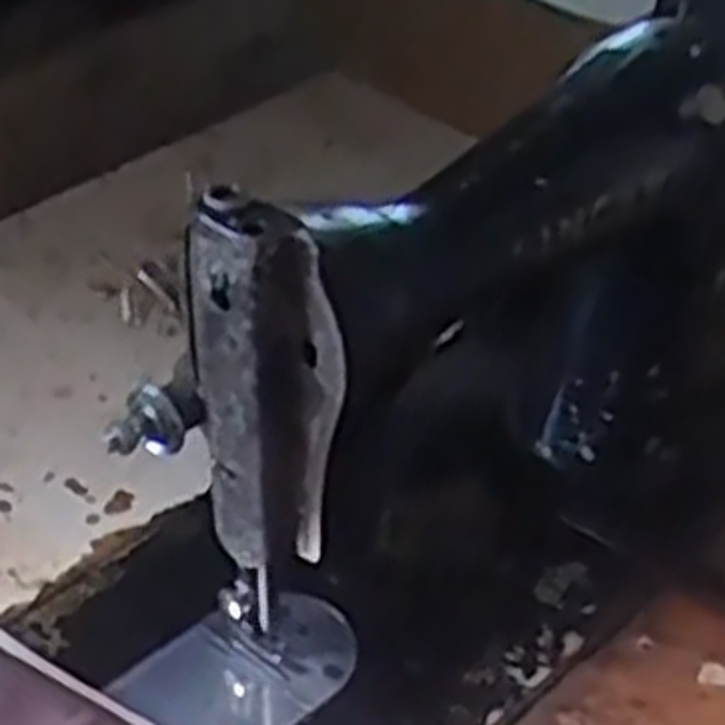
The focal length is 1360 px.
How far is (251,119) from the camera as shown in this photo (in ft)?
2.83

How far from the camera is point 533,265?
0.49 meters

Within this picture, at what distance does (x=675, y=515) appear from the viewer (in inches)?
23.36

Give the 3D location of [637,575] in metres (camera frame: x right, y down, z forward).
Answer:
(0.117, 0.090, 0.566)

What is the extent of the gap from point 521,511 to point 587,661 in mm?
90

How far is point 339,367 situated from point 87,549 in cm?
20.0

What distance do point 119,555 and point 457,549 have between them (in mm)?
144

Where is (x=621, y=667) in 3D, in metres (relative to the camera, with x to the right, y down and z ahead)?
(0.104, 0.121, 0.528)

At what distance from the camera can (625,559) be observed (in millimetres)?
572

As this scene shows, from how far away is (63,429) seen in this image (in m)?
0.63

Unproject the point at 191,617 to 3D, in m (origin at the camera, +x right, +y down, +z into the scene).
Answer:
(-0.069, 0.103, 0.540)

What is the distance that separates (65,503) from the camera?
0.60 metres

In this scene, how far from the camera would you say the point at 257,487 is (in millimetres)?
465

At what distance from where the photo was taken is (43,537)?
57.8 cm

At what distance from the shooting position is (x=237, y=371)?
0.44m
